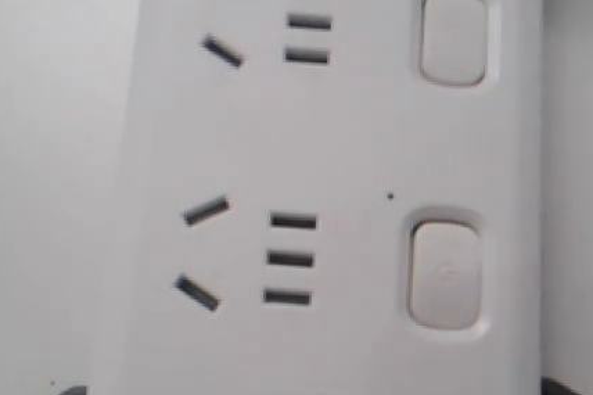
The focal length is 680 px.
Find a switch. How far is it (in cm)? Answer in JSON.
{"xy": [445, 261], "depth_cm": 11.0}
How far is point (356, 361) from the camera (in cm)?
10.5
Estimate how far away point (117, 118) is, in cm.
14.6
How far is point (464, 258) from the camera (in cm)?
11.0
